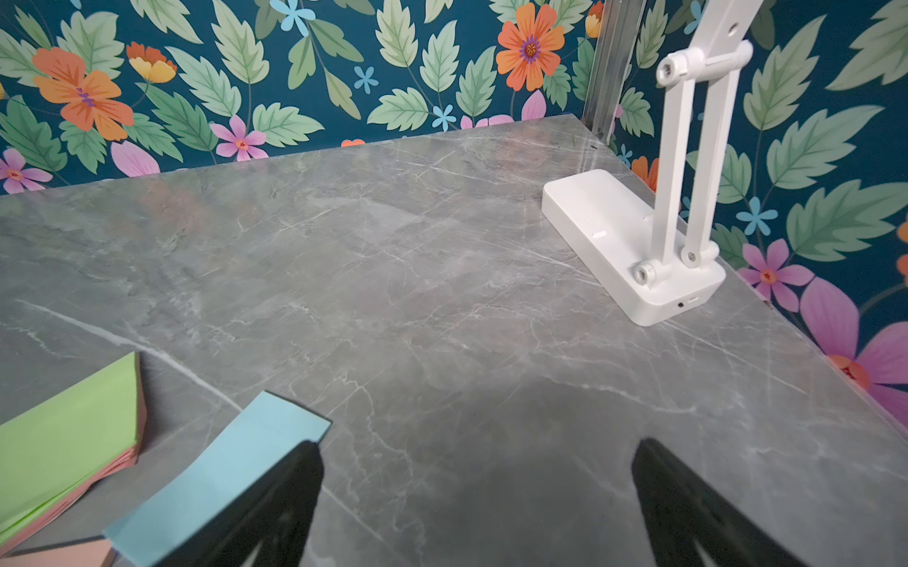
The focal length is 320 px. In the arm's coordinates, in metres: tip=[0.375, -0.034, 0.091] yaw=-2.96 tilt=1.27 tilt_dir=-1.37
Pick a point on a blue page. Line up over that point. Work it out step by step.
Blue page: pixel (272, 426)
Spot straight below the gripper: (478, 520)
Error right in the image ≈ -0.116 m
Error up in the image ≈ 0.040 m
Image right, in the arm's axes = (cos(yaw), sin(yaw)) = (cos(-2.96), sin(-2.96)) = (-0.984, -0.181)
Image up, in the arm's axes = (-sin(yaw), cos(yaw)) = (0.181, -0.984)
Move = error right * image right + error up * image up = -0.116 * (-0.984, -0.181) + 0.040 * (0.181, -0.984) = (0.121, -0.018) m
Target = tip + move = (0.375, -0.034) + (0.121, -0.018) = (0.496, -0.052) m
Length of the move = sqrt(0.121^2 + (-0.018)^2) = 0.122 m
Lined up already (within 0.02 m)? 0.122 >= 0.02, so no
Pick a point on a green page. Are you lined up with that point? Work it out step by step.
Green page: pixel (90, 442)
Spot straight below the gripper: (478, 520)
Error right in the image ≈ -0.218 m
Error up in the image ≈ 0.033 m
Image right, in the arm's axes = (cos(yaw), sin(yaw)) = (cos(-2.96), sin(-2.96)) = (-0.984, -0.181)
Image up, in the arm's axes = (-sin(yaw), cos(yaw)) = (0.181, -0.984)
Move = error right * image right + error up * image up = -0.218 * (-0.984, -0.181) + 0.033 * (0.181, -0.984) = (0.220, 0.007) m
Target = tip + move = (0.375, -0.034) + (0.220, 0.007) = (0.595, -0.027) m
Length of the move = sqrt(0.220^2 + 0.007^2) = 0.220 m
Lined up (within 0.02 m)? 0.220 >= 0.02, so no
